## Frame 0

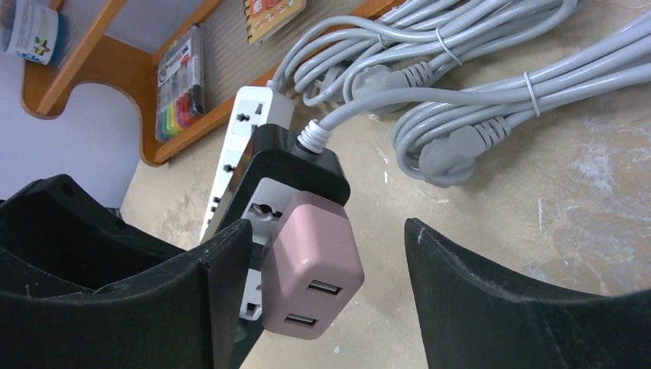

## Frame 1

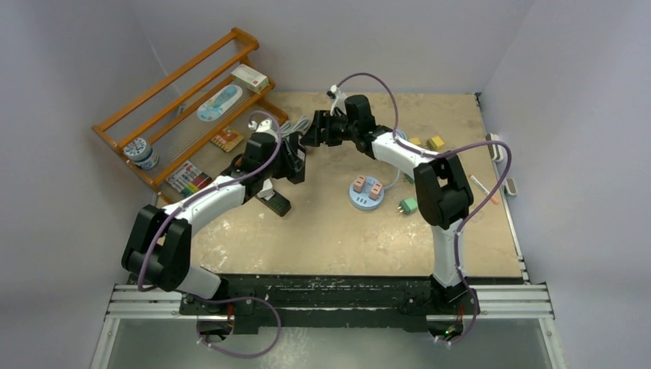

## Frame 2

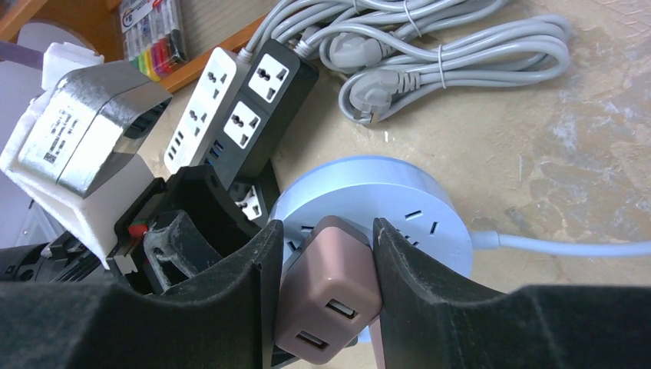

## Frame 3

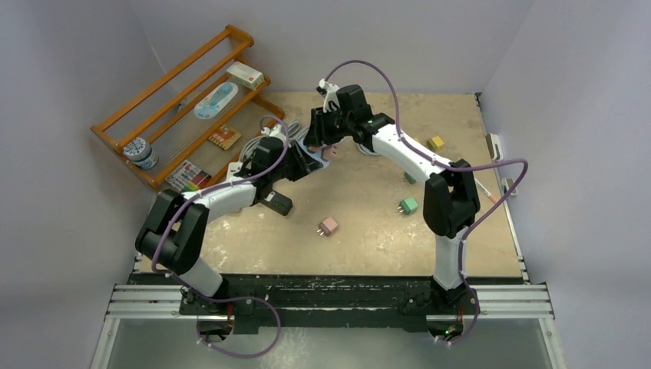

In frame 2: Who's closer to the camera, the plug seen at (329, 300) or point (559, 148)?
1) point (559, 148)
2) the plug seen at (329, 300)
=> 2
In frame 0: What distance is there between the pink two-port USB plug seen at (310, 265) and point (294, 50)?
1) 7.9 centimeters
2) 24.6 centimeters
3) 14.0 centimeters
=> 2
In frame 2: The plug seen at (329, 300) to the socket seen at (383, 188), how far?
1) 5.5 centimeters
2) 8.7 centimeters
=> 1
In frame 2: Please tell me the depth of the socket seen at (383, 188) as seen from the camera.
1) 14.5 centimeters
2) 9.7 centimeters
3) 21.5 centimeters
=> 1
